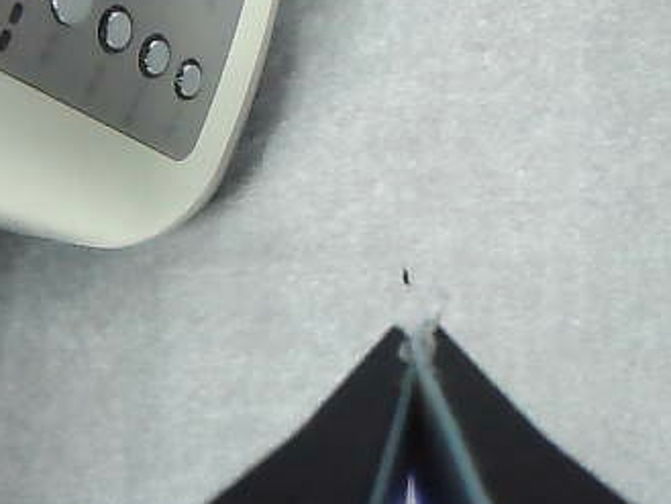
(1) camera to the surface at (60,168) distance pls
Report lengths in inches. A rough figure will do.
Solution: 11
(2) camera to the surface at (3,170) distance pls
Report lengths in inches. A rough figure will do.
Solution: 11
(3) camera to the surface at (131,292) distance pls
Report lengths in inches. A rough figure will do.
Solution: 15
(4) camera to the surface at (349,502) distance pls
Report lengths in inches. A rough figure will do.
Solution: 3
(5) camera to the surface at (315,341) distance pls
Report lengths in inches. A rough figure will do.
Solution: 14
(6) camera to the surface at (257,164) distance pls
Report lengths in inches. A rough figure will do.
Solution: 14
